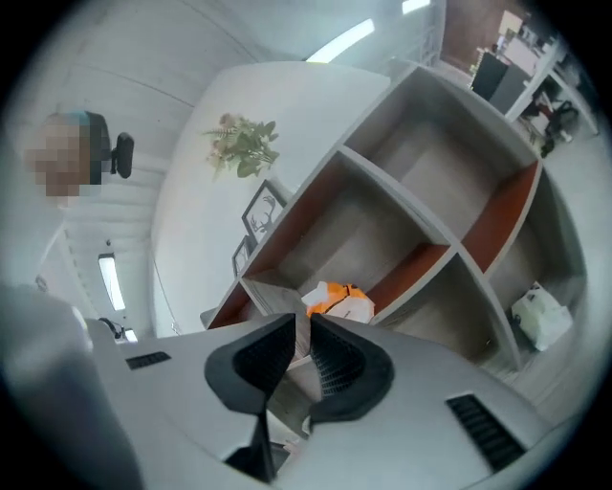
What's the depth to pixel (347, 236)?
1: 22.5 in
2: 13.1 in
2

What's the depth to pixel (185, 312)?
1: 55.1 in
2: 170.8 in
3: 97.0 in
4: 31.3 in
4

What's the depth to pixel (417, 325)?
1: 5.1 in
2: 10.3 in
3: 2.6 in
2

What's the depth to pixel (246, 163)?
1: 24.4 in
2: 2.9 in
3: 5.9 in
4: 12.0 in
4

